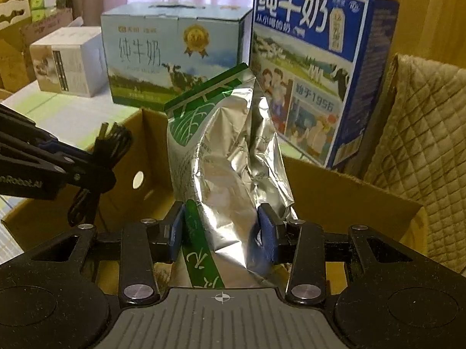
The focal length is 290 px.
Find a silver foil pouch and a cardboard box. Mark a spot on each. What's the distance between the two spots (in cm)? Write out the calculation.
Silver foil pouch: at (223, 151), depth ≈ 14.2 cm
Cardboard box: at (162, 49), depth ≈ 48.3 cm
Gap in the image plane ≈ 19.8 cm
Depth gap = 48.3 - 14.2 = 34.1 cm
Total distance = √(gap in the image plane² + depth gap²) = √(19.8² + 34.1²) = 39.4 cm
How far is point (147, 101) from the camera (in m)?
0.563
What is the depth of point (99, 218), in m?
0.313
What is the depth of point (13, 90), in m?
1.179
